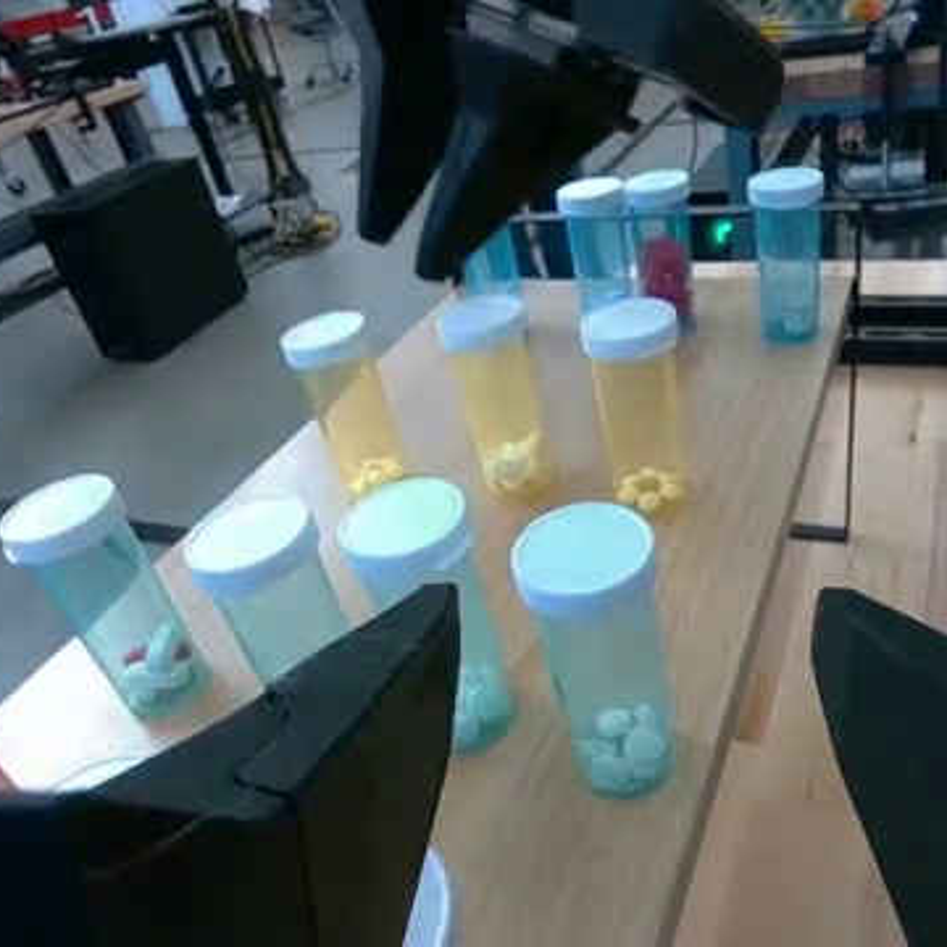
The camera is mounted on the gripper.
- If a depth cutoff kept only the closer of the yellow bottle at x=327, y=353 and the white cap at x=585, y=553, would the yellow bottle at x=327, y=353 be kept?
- no
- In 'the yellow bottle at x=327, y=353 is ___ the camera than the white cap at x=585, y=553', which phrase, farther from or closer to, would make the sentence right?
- farther from
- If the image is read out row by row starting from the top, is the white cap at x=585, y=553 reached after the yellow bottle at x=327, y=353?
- yes
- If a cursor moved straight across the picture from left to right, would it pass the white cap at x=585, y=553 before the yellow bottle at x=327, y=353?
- no
